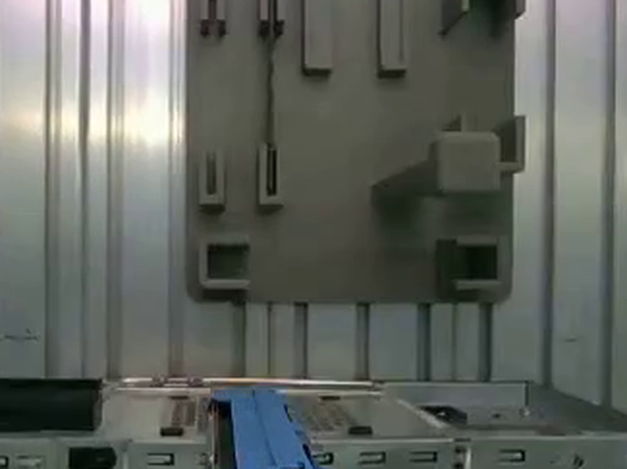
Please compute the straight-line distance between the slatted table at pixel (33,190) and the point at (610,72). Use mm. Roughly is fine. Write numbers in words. Three hundred eighty-two millimetres
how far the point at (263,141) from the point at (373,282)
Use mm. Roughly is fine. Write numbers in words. One hundred thirteen millimetres
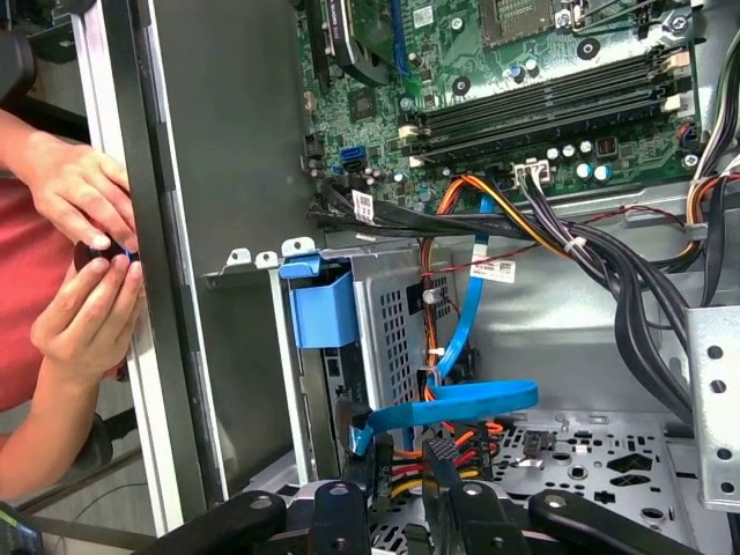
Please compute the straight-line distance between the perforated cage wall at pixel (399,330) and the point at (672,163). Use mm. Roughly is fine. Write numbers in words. One hundred seventy-six millimetres
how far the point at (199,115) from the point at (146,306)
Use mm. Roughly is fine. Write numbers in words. Three hundred sixteen millimetres
